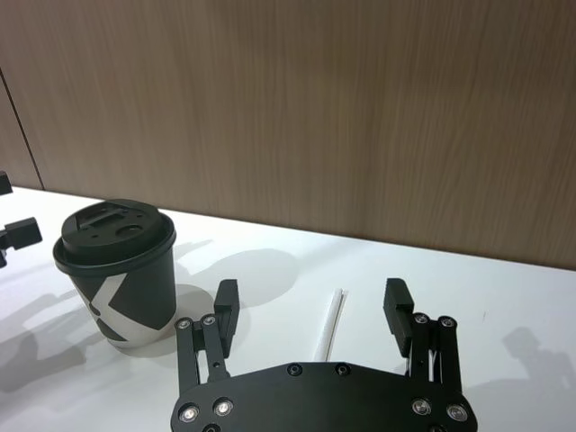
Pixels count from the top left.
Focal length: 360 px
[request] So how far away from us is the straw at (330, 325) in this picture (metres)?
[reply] 0.304 metres
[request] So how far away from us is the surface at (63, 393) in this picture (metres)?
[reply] 0.250 metres
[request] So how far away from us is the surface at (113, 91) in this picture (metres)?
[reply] 0.423 metres
